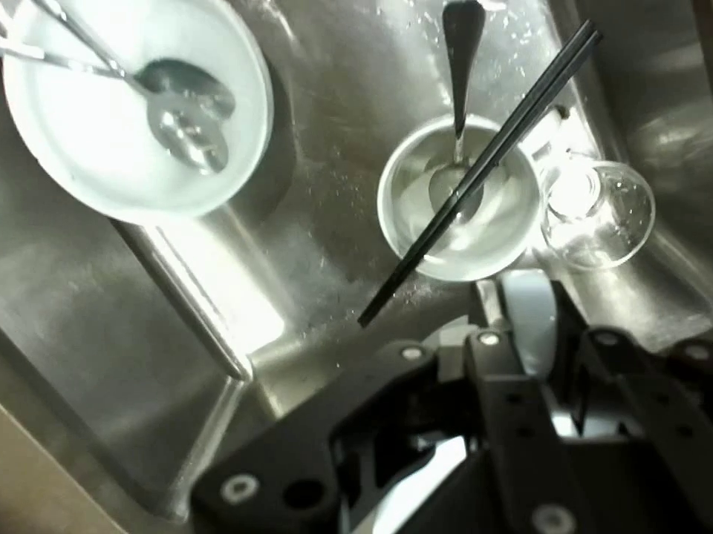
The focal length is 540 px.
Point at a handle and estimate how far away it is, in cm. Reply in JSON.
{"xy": [460, 47], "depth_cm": 29.1}
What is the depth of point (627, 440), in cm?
9.6
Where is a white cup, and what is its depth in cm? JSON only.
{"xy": [483, 243], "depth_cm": 40.8}
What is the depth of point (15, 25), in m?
0.34
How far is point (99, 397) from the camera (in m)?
0.36
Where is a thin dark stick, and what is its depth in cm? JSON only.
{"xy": [572, 56], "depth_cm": 31.9}
